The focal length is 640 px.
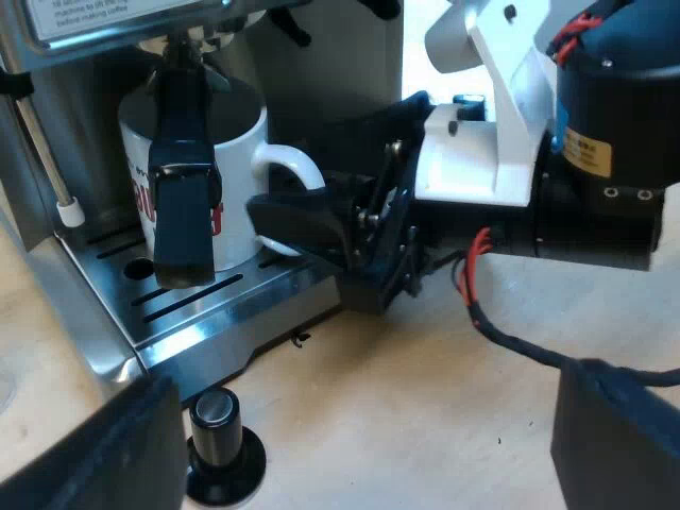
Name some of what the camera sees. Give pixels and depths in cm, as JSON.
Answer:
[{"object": "white mug", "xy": [239, 160], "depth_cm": 34.8}, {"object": "black knob", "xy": [218, 446], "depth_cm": 32.8}]

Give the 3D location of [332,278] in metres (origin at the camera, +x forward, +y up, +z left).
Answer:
(0.413, -0.005, 0.011)

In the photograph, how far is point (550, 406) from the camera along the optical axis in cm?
41.7

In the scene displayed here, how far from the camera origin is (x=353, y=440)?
388 mm

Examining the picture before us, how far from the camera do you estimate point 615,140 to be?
0.234 m

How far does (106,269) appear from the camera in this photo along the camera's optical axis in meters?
0.393

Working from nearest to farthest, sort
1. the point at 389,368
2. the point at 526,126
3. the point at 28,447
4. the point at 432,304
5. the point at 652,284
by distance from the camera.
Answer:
the point at 526,126
the point at 28,447
the point at 389,368
the point at 432,304
the point at 652,284

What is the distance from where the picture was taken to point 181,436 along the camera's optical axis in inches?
4.63

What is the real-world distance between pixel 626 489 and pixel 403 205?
0.200 m

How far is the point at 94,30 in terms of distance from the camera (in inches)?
9.41

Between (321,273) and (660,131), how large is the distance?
229 mm

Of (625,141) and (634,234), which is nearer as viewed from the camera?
(625,141)

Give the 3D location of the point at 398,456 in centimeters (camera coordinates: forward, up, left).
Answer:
(38.4, -11.0, -3.0)

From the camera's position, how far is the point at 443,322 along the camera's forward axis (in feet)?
1.508

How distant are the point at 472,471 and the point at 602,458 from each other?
296mm

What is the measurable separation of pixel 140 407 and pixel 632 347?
1.406ft

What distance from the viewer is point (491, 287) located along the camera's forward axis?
1.600 feet

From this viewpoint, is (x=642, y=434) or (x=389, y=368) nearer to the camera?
(x=642, y=434)
